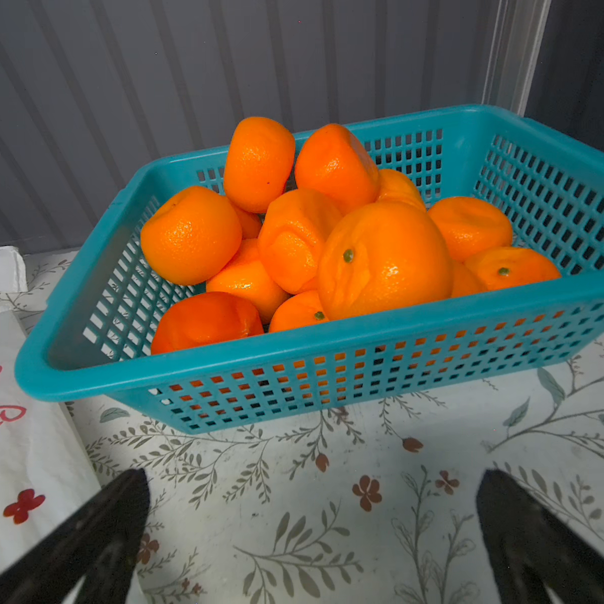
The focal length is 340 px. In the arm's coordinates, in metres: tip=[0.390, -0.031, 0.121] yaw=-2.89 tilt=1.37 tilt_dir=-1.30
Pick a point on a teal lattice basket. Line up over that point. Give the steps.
Teal lattice basket: at (318, 350)
Spot straight below the gripper: (338, 599)
Error right in the picture ≈ 0.000 m
Error up in the picture ≈ 0.055 m
Picture right, in the arm's axes = (cos(yaw), sin(yaw)) = (cos(-2.89), sin(-2.89)) = (-0.969, -0.249)
Picture up, in the arm's axes = (-sin(yaw), cos(yaw)) = (0.249, -0.969)
Move = error right · picture right + error up · picture up = 0.000 · (-0.969, -0.249) + 0.055 · (0.249, -0.969) = (0.014, -0.053) m
Target = tip + move = (0.390, -0.031) + (0.014, -0.053) = (0.404, -0.084) m
Distance to move = √(0.014² + (-0.053)²) = 0.055 m
Lined up to begin with (within 0.02 m)? 0.055 ≥ 0.02, so no
